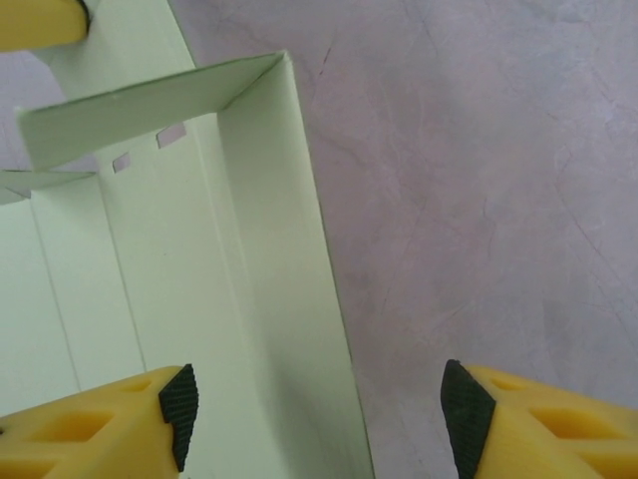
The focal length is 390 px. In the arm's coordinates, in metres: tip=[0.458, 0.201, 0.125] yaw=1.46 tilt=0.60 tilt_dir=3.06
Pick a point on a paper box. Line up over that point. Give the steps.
Paper box: pixel (114, 276)
Going straight down, the gripper lands at: (325, 338)
Offset right in the image ≈ -0.106 m
Offset up in the image ≈ 0.033 m
Image right, in the arm's axes = (cos(yaw), sin(yaw)) = (cos(1.46), sin(1.46)) = (0.111, 0.994)
Image up, in the arm's axes = (-sin(yaw), cos(yaw)) = (-0.994, 0.111)
Move = offset right × image right + offset up × image up = -0.106 × (0.111, 0.994) + 0.033 × (-0.994, 0.111) = (-0.045, -0.102) m
Goal = tip + move = (0.458, 0.201) + (-0.045, -0.102) = (0.413, 0.099) m
Distance to move = √((-0.045)² + (-0.102)²) = 0.111 m
Lined up before moving (within 0.02 m)? 0.111 ≥ 0.02, so no
